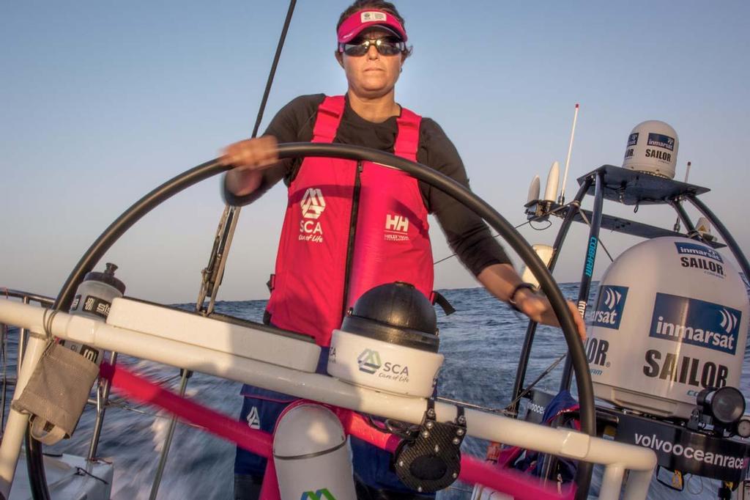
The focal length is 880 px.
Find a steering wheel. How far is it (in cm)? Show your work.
Location: (359, 156)
Edges: (89, 251), (557, 287)
Apparent size = √((557 − 89)² + (287 − 251)²) = 469 px
True size ≈ 80.3 cm
Depth = focal length × true size / apparent size = 880 × 80.3 / 469 = 150.7 cm
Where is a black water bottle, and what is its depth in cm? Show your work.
Location: (94, 305)
Edges: (80, 354), (108, 262)
Apparent size = √((108 − 80)² + (354 − 262)²) = 96 px
True size ≈ 18.5 cm
Depth = focal length × true size / apparent size = 880 × 18.5 / 96 = 169.6 cm
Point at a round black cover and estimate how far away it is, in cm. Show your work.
Location: (395, 317)
Edges: (351, 308), (436, 325)
Apparent size = √((436 − 351)² + (325 − 308)²) = 87 px
True size ≈ 15.0 cm
Depth = focal length × true size / apparent size = 880 × 15.0 / 87 = 151.7 cm
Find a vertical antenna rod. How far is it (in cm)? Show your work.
Location: (567, 159)
Edges: (560, 204), (577, 103)
Apparent size = √((577 − 560)² + (204 − 103)²) = 102 px
True size ≈ 44.0 cm
Depth = focal length × true size / apparent size = 880 × 44.0 / 102 = 379.6 cm
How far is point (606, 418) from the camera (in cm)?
245.1
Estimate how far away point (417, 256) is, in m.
2.08
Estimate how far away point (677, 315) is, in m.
2.57
